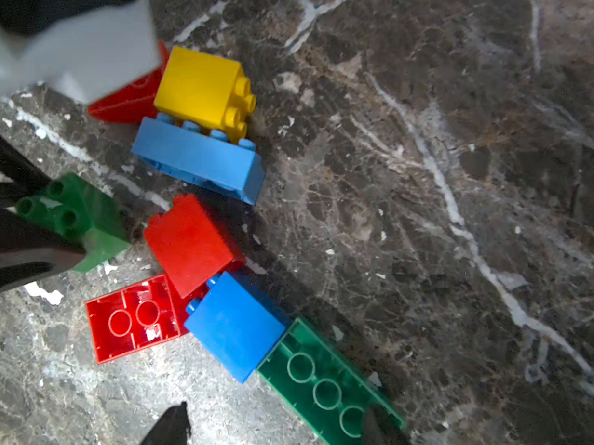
If the long dark green plastic brick near x=321, y=390 were in the middle of the frame, which direction, left or right, would the camera turn to put the underside-up red brick near x=136, y=322 there instead?
Left.

Reading the photo right to left like a line of Arabic text, do you come to the long light blue plastic brick near x=201, y=160 after or before the photo's centre?
After.

Going by the picture, should the long light blue plastic brick near x=201, y=160 be shifted left or right to make it more off-centre?
Left.

Suppose this picture is shown in an ordinary, unmirrored preview. Does the underside-up red brick near x=136, y=322 appear on the left or right side of the long dark green plastic brick near x=321, y=390?
Left.

